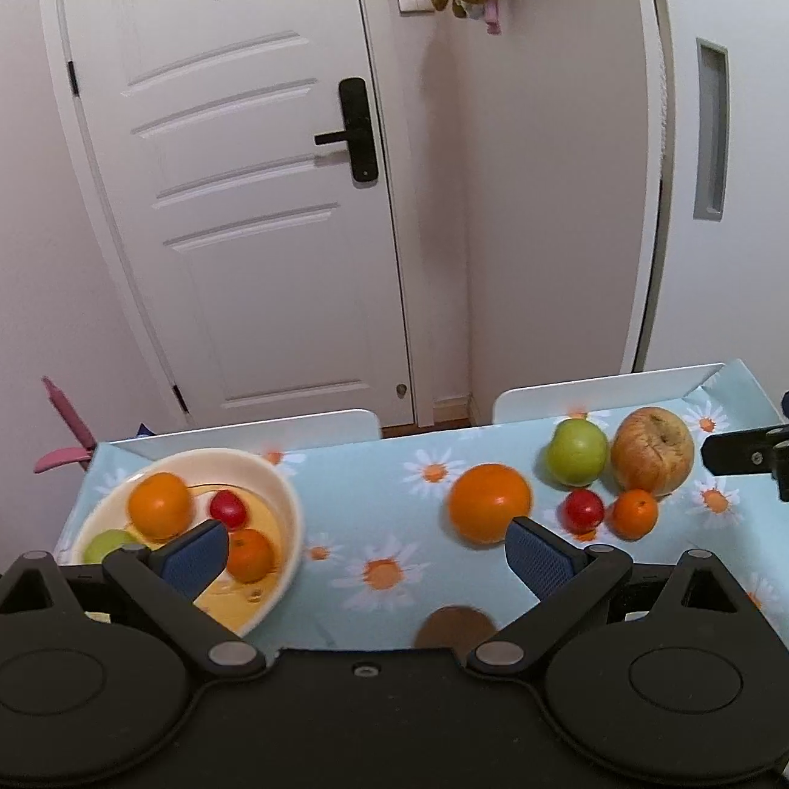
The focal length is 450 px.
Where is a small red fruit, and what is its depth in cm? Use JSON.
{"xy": [226, 508], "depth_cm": 33.7}
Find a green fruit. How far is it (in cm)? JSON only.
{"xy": [576, 456], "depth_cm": 31.4}
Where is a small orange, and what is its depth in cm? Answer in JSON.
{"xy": [158, 505], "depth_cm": 32.4}
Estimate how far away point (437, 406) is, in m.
1.51
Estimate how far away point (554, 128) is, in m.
0.47
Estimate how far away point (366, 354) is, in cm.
136.7
